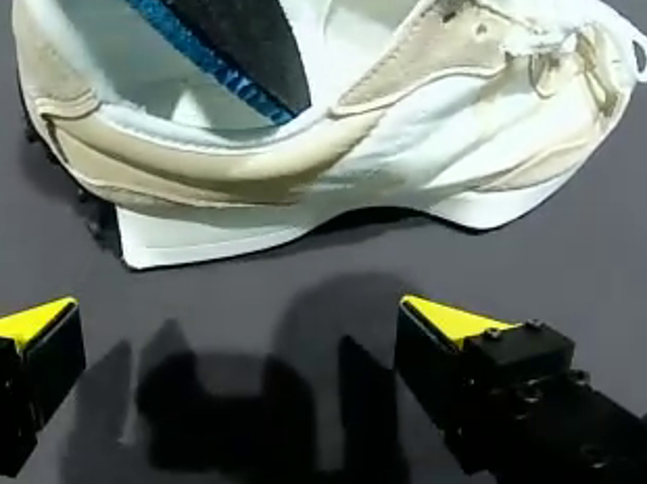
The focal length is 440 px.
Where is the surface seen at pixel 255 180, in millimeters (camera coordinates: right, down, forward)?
(-19, -17, 119)

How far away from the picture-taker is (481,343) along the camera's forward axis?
0.083m

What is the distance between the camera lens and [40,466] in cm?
14.5

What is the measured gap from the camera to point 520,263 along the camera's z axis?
0.636 feet

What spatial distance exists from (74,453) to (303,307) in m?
0.116

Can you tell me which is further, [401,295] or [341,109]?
[401,295]

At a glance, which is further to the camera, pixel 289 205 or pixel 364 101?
pixel 289 205

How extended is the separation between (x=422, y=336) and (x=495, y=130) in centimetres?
8.0

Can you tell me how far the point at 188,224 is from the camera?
157 millimetres

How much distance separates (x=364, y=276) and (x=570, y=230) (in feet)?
0.366

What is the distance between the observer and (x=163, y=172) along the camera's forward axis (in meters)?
0.114

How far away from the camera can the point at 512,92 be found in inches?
5.53

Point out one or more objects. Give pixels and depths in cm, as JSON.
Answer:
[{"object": "shoe", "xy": [397, 107], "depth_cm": 11.4}]

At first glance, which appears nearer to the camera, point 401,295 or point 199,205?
point 199,205

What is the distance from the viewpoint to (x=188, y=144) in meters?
0.106

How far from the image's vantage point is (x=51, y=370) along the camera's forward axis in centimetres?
8.9

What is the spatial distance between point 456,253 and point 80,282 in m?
0.165

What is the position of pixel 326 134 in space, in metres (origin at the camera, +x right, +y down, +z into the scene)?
(0.001, -0.027, 0.111)
